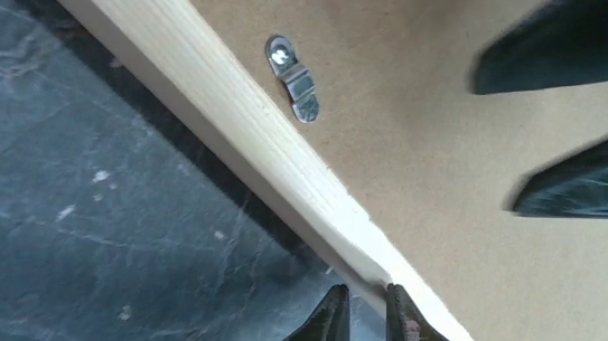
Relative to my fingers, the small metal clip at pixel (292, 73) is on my left.
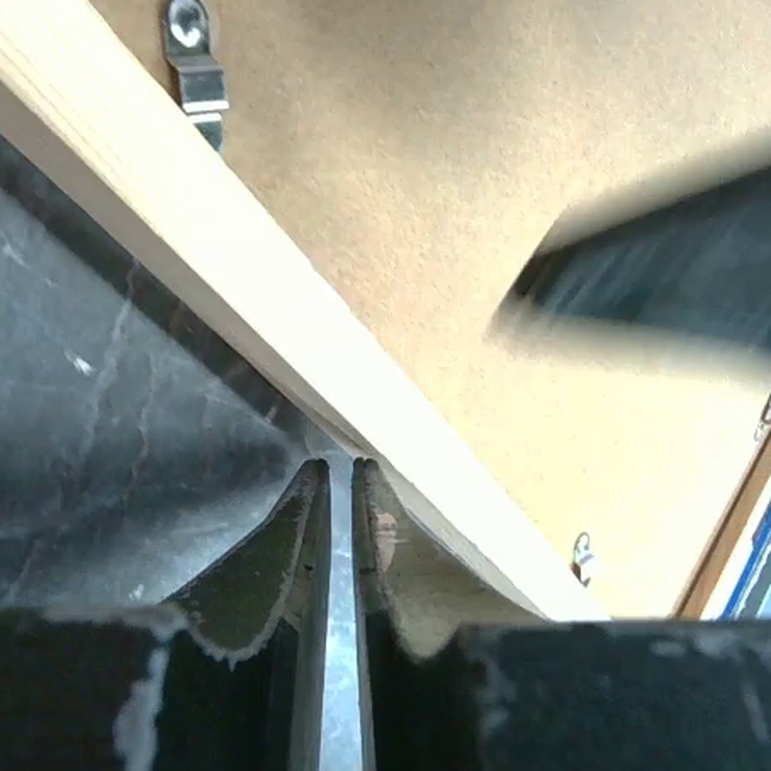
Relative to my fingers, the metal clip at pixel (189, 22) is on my left.
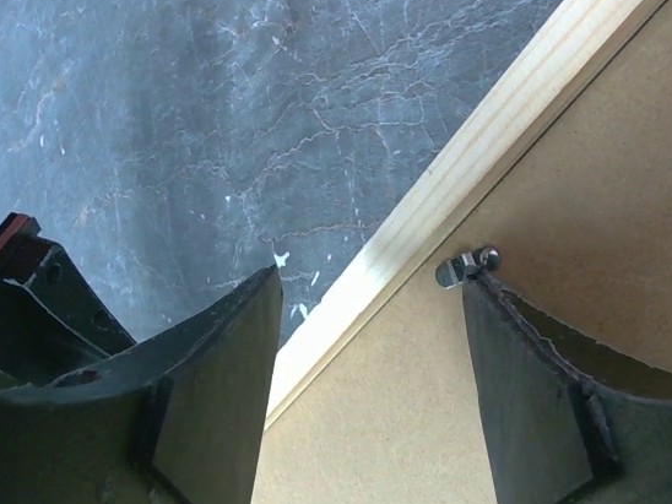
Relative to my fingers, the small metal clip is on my right.
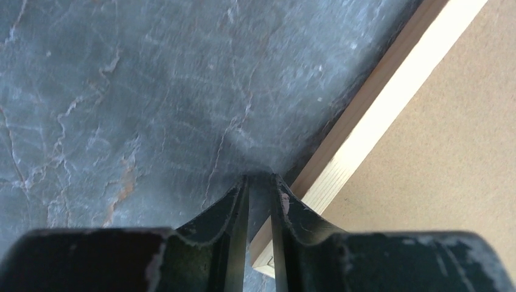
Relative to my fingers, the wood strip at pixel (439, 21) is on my right.
